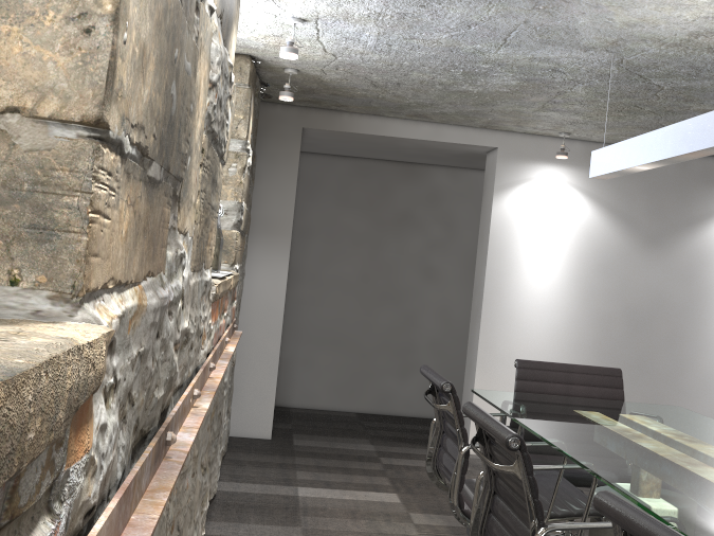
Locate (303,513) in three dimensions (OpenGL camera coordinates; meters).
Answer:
(-0.25, -1.13, -4.37)

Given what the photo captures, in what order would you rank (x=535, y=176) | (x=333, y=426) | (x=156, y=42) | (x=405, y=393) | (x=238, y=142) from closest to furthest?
(x=156, y=42) < (x=238, y=142) < (x=535, y=176) < (x=333, y=426) < (x=405, y=393)

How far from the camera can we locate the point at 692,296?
629 centimetres

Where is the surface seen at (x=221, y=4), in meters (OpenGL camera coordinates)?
(-0.34, 0.65, -2.35)

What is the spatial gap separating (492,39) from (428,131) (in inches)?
89.7

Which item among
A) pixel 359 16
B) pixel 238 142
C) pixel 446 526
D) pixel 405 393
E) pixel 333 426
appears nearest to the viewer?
pixel 359 16

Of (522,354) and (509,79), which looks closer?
(509,79)

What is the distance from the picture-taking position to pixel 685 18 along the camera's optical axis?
326 cm

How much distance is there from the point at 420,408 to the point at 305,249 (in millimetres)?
1571

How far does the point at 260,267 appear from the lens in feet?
19.8

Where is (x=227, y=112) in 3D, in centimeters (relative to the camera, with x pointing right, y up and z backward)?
(-39, 46, -283)

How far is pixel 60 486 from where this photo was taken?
0.91 metres

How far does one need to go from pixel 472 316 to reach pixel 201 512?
125 inches

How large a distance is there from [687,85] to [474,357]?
2.56 m

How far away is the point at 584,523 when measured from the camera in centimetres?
200

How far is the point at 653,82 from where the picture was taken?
4311mm

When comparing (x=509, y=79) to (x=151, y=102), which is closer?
(x=151, y=102)

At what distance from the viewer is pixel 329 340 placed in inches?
293

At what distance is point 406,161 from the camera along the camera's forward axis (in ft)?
24.5

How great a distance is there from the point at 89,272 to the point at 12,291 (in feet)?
0.26

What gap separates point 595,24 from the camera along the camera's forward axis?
3467 millimetres

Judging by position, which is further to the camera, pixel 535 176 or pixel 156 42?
pixel 535 176

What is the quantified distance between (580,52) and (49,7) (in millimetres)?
3220
